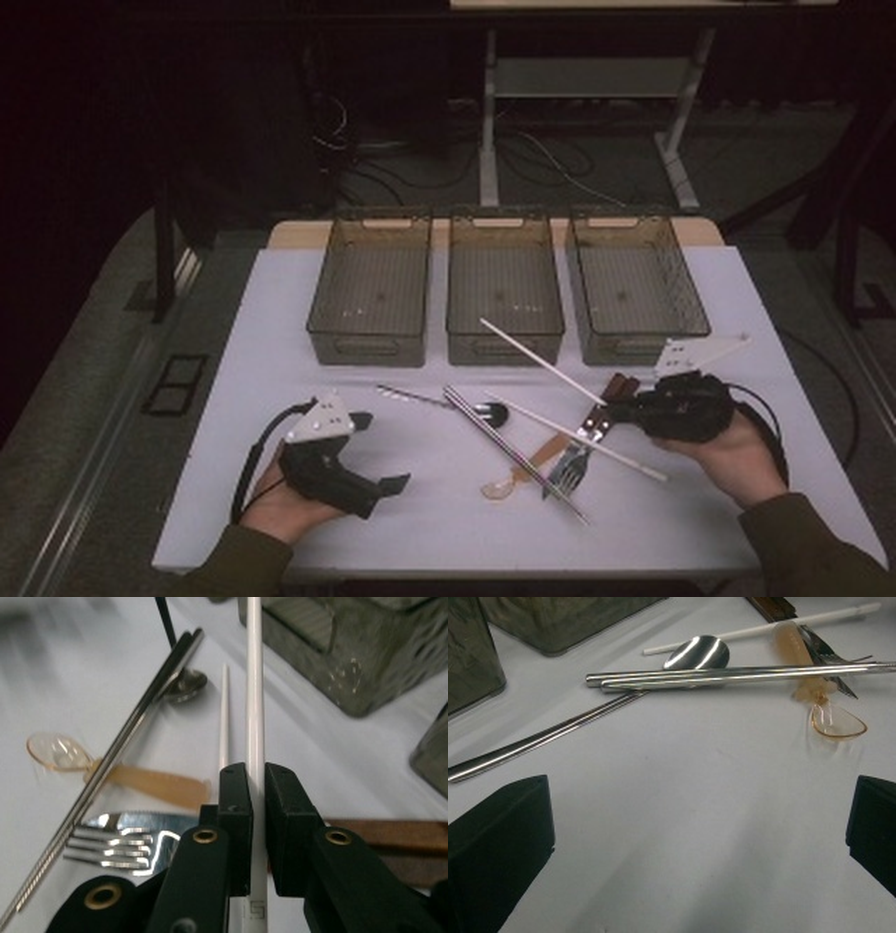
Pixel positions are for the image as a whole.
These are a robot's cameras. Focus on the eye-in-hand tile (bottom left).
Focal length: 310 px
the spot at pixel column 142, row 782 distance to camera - 180 mm
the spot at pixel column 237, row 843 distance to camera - 73 mm
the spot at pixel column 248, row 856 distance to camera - 74 mm
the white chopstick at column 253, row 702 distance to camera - 139 mm
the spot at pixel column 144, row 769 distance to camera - 186 mm
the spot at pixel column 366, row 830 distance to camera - 152 mm
